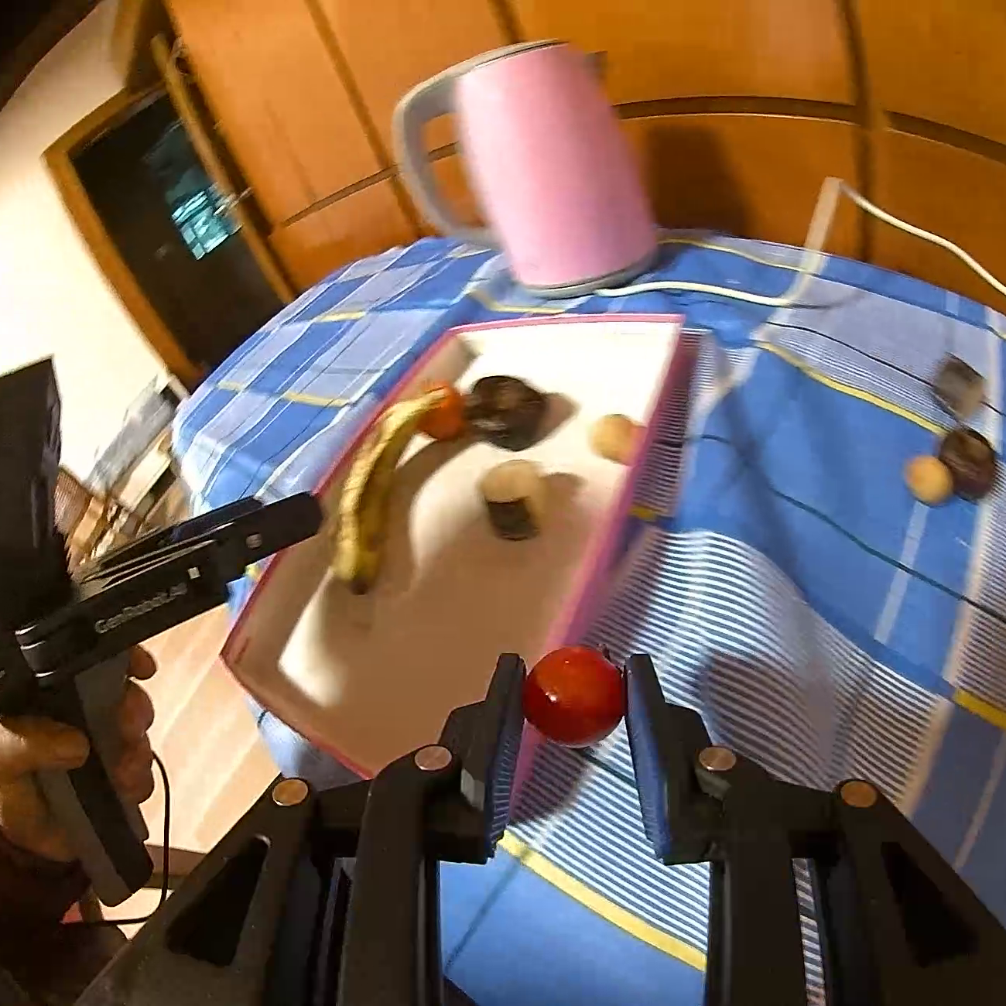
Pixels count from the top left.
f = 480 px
(1) Given the red fruit @ 573,689 and the tray, return the one farther from the camera.
Solution: The tray.
(2) Work out how far the pink kettle is from the camera's viewpoint. Answer in cm.
Solution: 28.4 centimeters.
(3) open gripper how much for the red fruit @ 573,689? Answer in cm.
Solution: 2.6 centimeters.
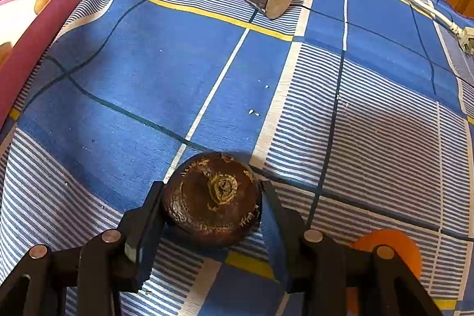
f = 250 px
(4) Work out how far the orange disc @ 395,239 is from the camera's viewpoint. Answer in cm.
Solution: 7.8 centimeters.
(5) open gripper how much for the dark round fruit @ 210,198? Answer in cm.
Solution: 4.1 centimeters.
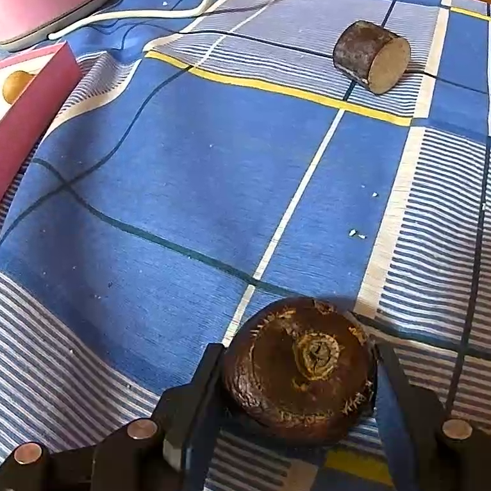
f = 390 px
(6) Work out how far the dark brown fruit @ 297,370 is from the camera's viewpoint. Answer in cm.
Solution: 10.1 centimeters.
(7) open gripper how much for the dark brown fruit @ 297,370? Answer in cm.
Solution: 4.0 centimeters.
